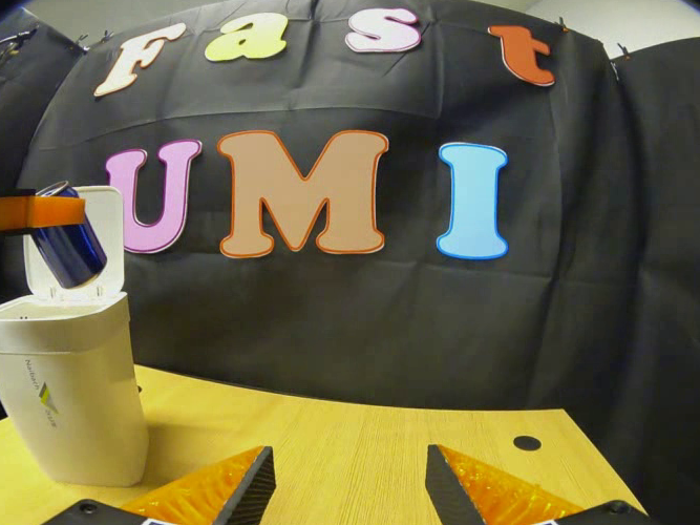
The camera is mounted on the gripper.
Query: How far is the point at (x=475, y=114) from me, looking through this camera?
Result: 0.666 meters
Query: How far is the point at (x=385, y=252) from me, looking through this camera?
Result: 0.685 meters
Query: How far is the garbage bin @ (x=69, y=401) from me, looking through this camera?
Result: 0.252 meters
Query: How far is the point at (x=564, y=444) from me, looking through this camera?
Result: 0.441 meters
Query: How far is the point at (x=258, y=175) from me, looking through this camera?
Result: 0.701 meters
